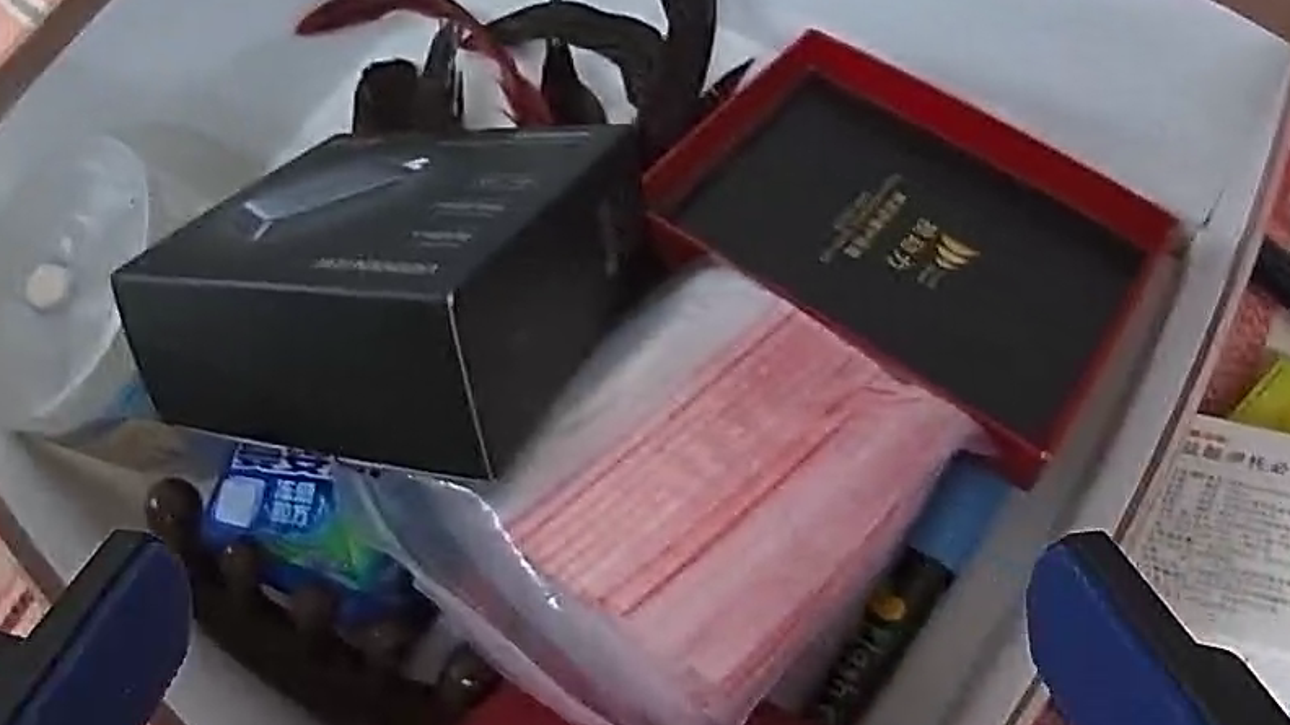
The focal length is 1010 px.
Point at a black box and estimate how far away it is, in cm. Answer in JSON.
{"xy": [404, 298], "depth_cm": 18.4}
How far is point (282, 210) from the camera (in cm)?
23.3
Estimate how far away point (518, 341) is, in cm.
20.4
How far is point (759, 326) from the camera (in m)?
0.234
